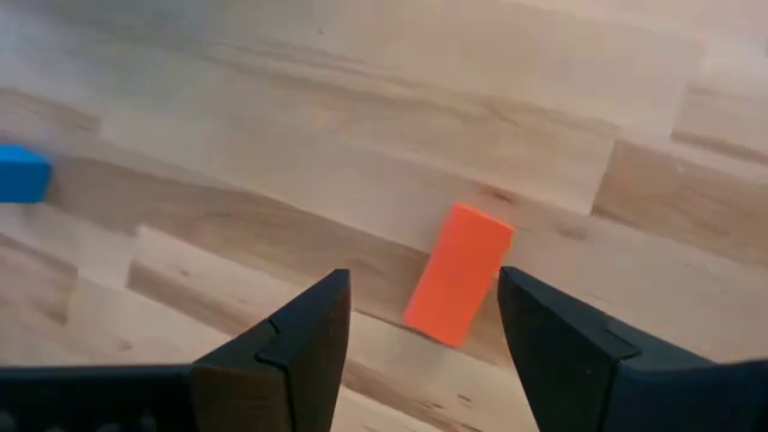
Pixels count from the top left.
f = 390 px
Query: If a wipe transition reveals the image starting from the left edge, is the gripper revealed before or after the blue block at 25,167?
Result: after
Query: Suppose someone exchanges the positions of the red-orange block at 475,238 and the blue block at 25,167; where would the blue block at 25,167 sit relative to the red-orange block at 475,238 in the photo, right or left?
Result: right
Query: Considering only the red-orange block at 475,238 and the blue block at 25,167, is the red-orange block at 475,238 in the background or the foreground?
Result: the foreground
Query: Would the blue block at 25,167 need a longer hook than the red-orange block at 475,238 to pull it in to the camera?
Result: yes
